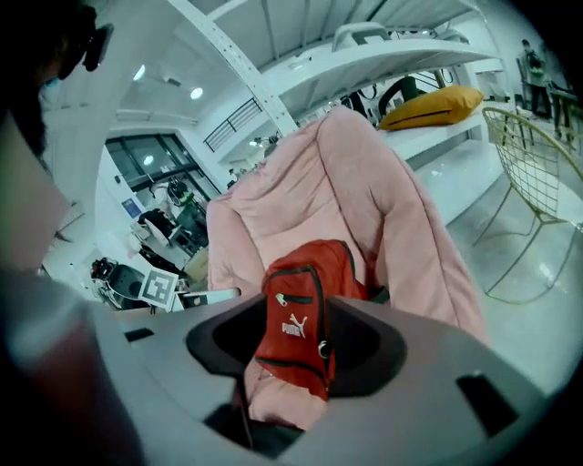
<question>Need to know the nearer one: point 228,197 or point 269,163.</question>
<answer>point 269,163</answer>
<question>So how far away from us is point 423,206 in this picture, in cm? Digits only.</question>
<answer>17.5</answer>
<question>Is point 274,308 set back farther from the camera than point 218,129?</question>
<answer>No.</answer>
<question>Quick sanity check: point 271,266 more than 30 cm out from the camera?</question>
<answer>Yes.</answer>
<question>Checking: how far is point 212,207 from my camera right now, in cm? Digits only.</question>
<answer>51.3</answer>
<question>what is distance between point 212,207 and point 274,308
I need it in cm. Digits only.</question>
<answer>44.9</answer>
<question>Give me the direct distance from point 228,197 to point 423,206. I need it in cm. Digits only.</question>
<answer>59.0</answer>
